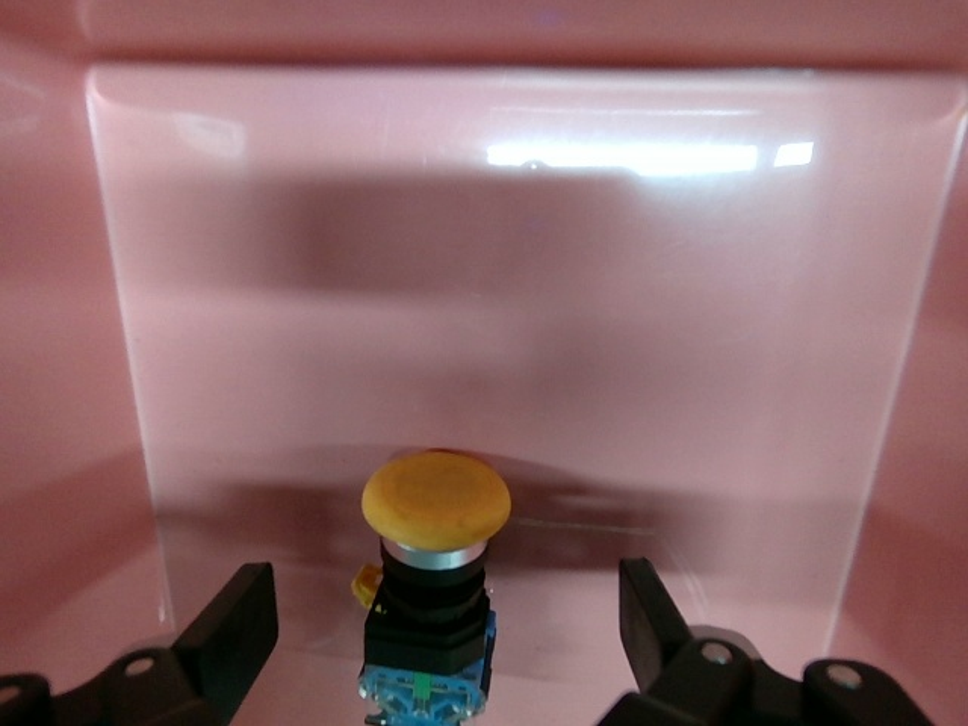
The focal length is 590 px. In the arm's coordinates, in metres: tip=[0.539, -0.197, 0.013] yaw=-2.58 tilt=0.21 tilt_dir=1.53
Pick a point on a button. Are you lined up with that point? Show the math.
Button: pixel (434, 567)
Going straight down, the gripper lands at: (449, 578)
Offset right in the picture: about -0.003 m
Offset up in the picture: about 0.009 m
Picture right, in the arm's axes = (cos(yaw), sin(yaw)) = (cos(-2.58), sin(-2.58)) = (-0.846, -0.533)
Picture up, in the arm's axes = (-sin(yaw), cos(yaw)) = (0.533, -0.846)
Move = offset right * picture right + offset up * picture up = -0.003 * (-0.846, -0.533) + 0.009 * (0.533, -0.846) = (0.007, -0.006) m
New position = tip + move = (0.539, -0.197) + (0.007, -0.006) = (0.546, -0.203) m
Length of the move = sqrt(0.007^2 + (-0.006)^2) = 0.009 m
Lined up (within 0.02 m)? 0.009 < 0.02, so yes
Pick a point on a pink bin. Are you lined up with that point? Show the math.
Pink bin: pixel (499, 303)
Going straight down, the gripper lands at: (449, 578)
Offset right in the picture: about 0.013 m
Offset up in the picture: about 0.075 m
Picture right, in the arm's axes = (cos(yaw), sin(yaw)) = (cos(-2.58), sin(-2.58)) = (-0.846, -0.533)
Picture up, in the arm's axes = (-sin(yaw), cos(yaw)) = (0.533, -0.846)
Move = offset right * picture right + offset up * picture up = 0.013 * (-0.846, -0.533) + 0.075 * (0.533, -0.846) = (0.029, -0.070) m
New position = tip + move = (0.539, -0.197) + (0.029, -0.070) = (0.568, -0.267) m
Length of the move = sqrt(0.029^2 + (-0.070)^2) = 0.076 m
Lined up (within 0.02 m)? 0.076 >= 0.02, so no
